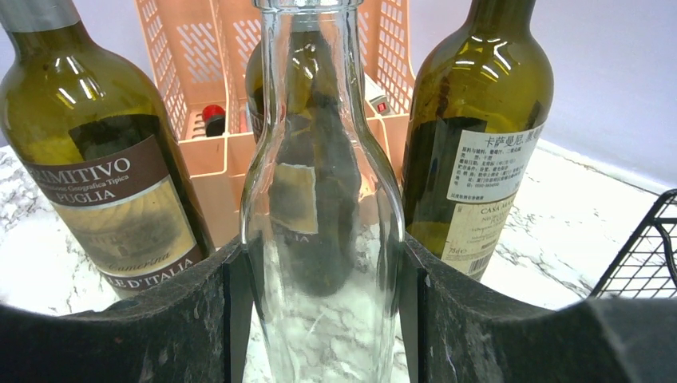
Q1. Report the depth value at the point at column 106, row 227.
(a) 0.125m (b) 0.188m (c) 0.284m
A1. (b) 0.188m

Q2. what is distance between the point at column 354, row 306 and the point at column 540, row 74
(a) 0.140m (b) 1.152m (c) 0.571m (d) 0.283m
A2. (a) 0.140m

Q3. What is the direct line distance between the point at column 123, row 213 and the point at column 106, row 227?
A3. 0.013m.

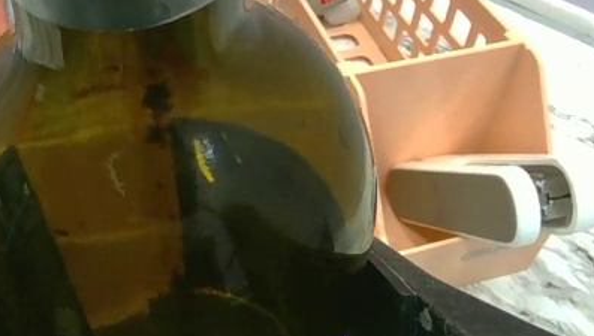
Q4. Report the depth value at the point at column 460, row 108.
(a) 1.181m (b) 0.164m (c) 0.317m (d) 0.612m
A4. (c) 0.317m

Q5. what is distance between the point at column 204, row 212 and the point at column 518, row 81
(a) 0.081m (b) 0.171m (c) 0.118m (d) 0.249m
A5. (d) 0.249m

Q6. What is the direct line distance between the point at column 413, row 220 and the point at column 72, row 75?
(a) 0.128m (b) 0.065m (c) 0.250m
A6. (c) 0.250m

